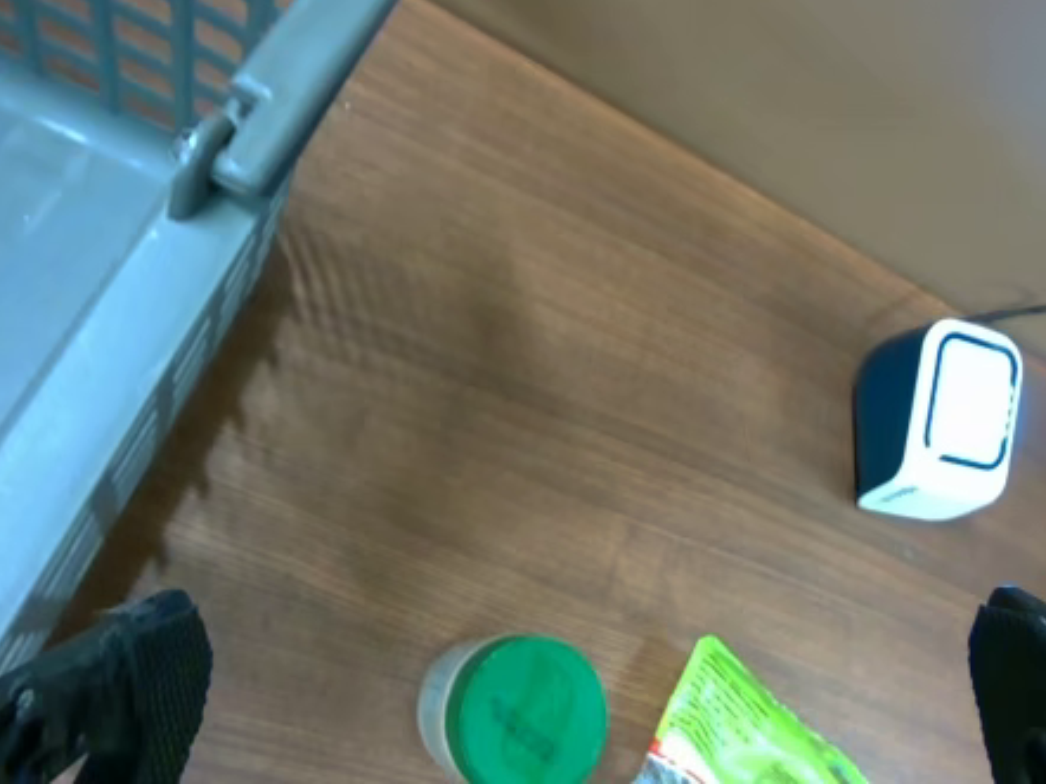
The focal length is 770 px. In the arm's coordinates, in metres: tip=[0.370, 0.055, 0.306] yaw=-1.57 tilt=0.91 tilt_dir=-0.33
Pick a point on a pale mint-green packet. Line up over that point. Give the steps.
Pale mint-green packet: at (730, 737)
Going straight down, the gripper lands at: (329, 656)
Offset right in the picture ≈ 0.211 m
Offset up in the picture ≈ -0.037 m
Picture right, in the arm's axes = (cos(yaw), sin(yaw)) = (cos(-1.57), sin(-1.57)) = (0.001, -1.000)
Picture up, in the arm's axes = (-sin(yaw), cos(yaw)) = (1.000, 0.001)
Move = offset right * picture right + offset up * picture up = 0.211 * (0.001, -1.000) + (-0.037) * (1.000, 0.001) = (-0.037, -0.211) m
Goal = tip + move = (0.370, 0.055) + (-0.037, -0.211) = (0.333, -0.156) m
Length of the move = sqrt((-0.037)^2 + (-0.211)^2) = 0.214 m
Lined up to begin with (within 0.02 m)? 0.214 >= 0.02, so no
